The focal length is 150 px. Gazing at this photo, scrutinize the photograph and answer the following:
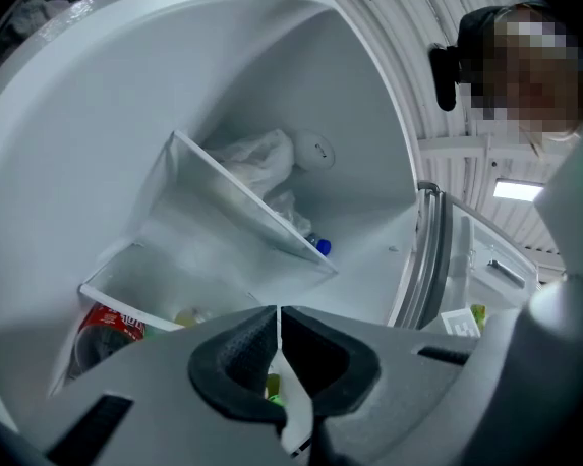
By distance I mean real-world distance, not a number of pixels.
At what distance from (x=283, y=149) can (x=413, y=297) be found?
399 millimetres

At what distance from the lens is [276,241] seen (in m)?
0.45

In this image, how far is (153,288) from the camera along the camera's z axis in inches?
12.27

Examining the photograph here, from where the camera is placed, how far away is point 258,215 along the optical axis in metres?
0.32

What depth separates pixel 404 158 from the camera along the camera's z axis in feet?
0.83

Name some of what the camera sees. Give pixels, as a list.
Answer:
- red bottle (107, 332)

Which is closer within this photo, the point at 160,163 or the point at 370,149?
the point at 160,163

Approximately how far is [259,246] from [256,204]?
347mm

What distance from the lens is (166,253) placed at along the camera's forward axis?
343 millimetres

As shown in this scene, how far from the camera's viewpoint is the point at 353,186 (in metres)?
0.39

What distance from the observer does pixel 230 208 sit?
1.142ft

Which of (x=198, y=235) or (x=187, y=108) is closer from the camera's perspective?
(x=187, y=108)

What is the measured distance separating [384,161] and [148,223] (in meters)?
0.58

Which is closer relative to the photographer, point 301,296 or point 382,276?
point 382,276

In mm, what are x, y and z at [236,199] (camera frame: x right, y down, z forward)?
(-112, -68, 298)

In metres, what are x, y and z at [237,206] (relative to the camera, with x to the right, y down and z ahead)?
(-0.112, -0.057, 0.307)

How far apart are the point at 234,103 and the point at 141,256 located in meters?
0.44

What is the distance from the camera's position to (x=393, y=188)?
32.8 centimetres
